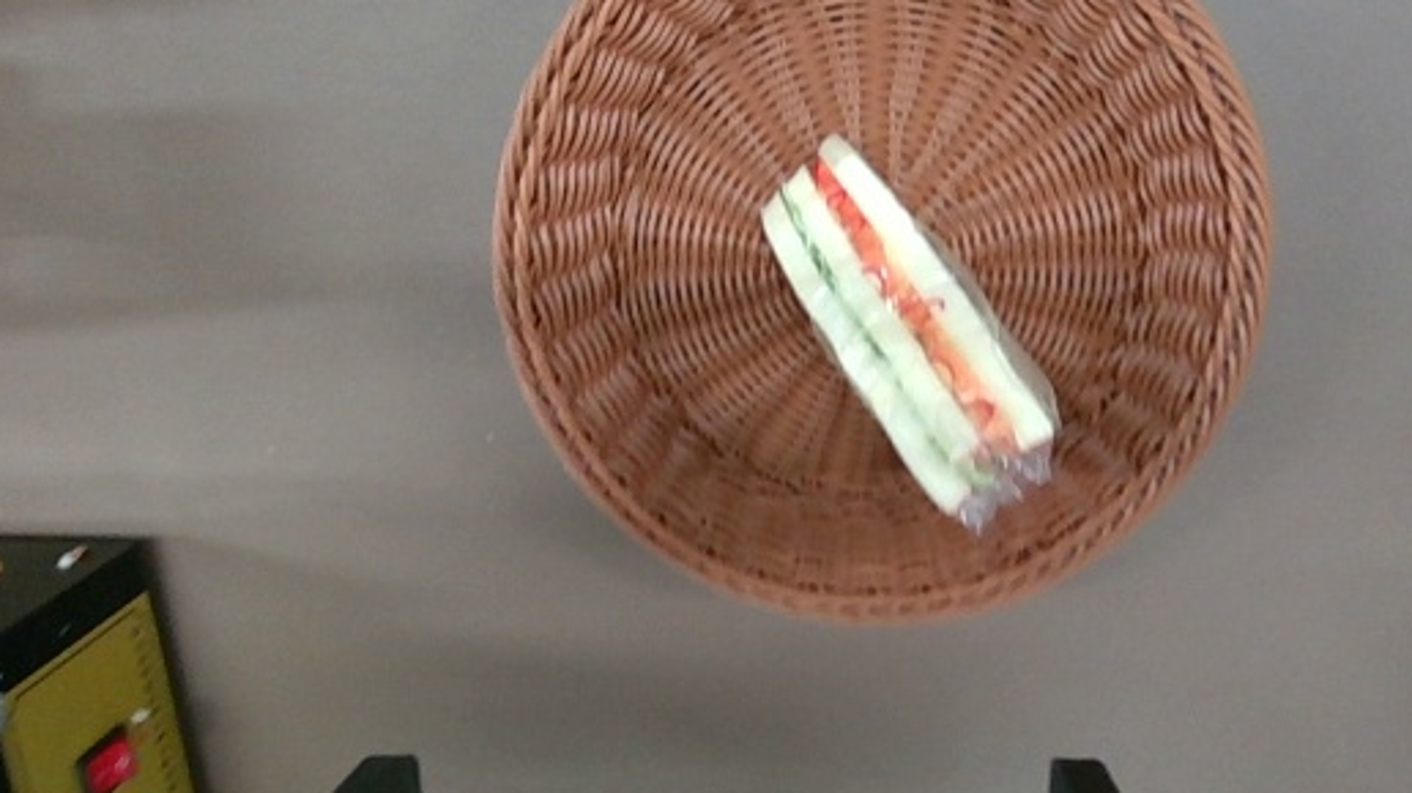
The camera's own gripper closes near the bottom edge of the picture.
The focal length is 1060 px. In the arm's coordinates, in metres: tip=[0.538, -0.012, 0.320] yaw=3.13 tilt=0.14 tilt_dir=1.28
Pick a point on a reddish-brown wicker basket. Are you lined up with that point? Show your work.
Reddish-brown wicker basket: pixel (929, 6)
Going straight down, the gripper lands at: (815, 351)
Offset right in the picture ~ 0.045 m
Offset up in the picture ~ 0.135 m
Picture right, in the arm's axes = (cos(yaw), sin(yaw)) = (cos(3.13), sin(3.13)) = (-1.000, 0.012)
Picture up, in the arm's axes = (-sin(yaw), cos(yaw)) = (-0.012, -1.000)
Move = offset right * picture right + offset up * picture up = 0.045 * (-1.000, 0.012) + 0.135 * (-0.012, -1.000) = (-0.047, -0.134) m
New position = tip + move = (0.538, -0.012) + (-0.047, -0.134) = (0.491, -0.146) m
Length of the move = sqrt((-0.047)**2 + (-0.134)**2) = 0.142 m
Lined up (within 0.02 m)? 0.142 >= 0.02, so no
